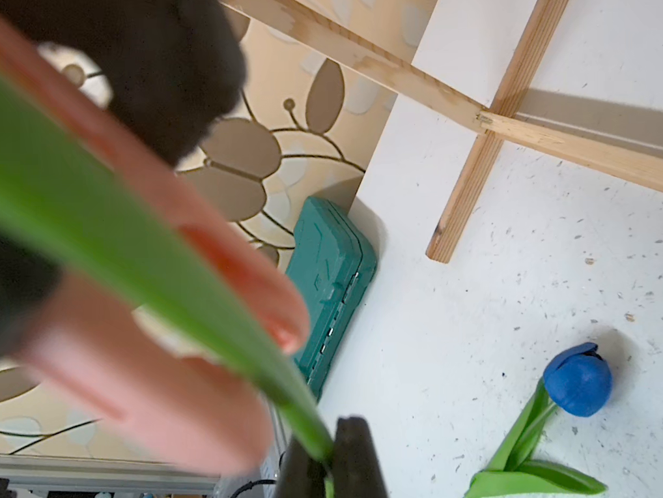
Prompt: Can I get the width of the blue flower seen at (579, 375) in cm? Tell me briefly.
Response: In reality, the blue flower seen at (579, 375) is 3.9 cm wide.

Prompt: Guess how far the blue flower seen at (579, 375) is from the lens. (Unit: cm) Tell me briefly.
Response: Along the camera's viewing axis, the blue flower seen at (579, 375) is 27.3 cm out.

